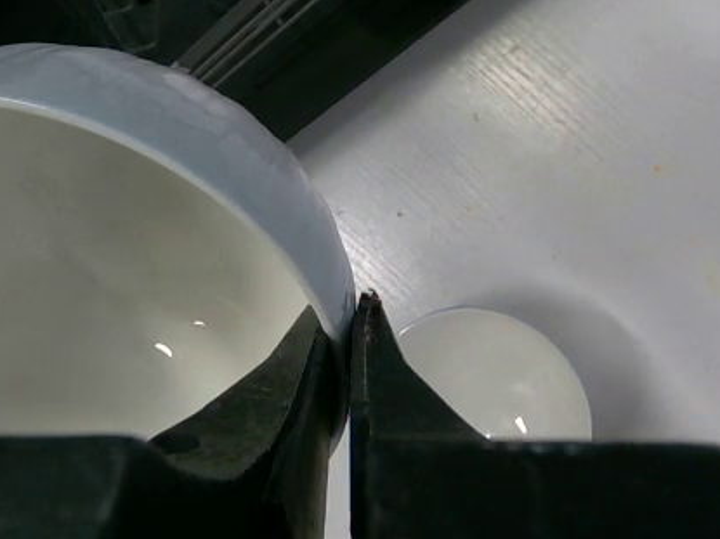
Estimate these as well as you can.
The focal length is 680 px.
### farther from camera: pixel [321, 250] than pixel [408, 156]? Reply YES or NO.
NO

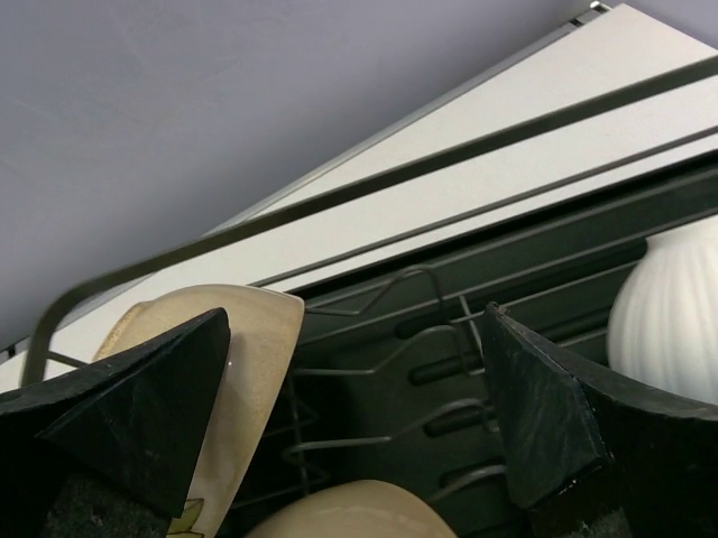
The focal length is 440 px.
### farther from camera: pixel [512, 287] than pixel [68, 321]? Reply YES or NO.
NO

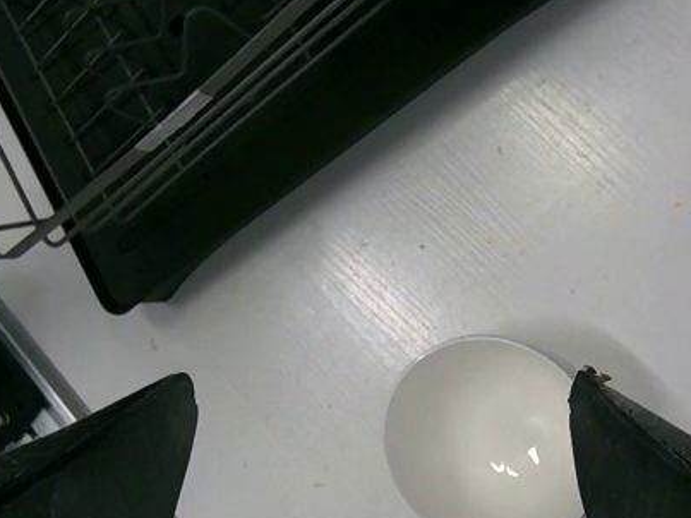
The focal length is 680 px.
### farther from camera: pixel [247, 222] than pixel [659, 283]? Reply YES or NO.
YES

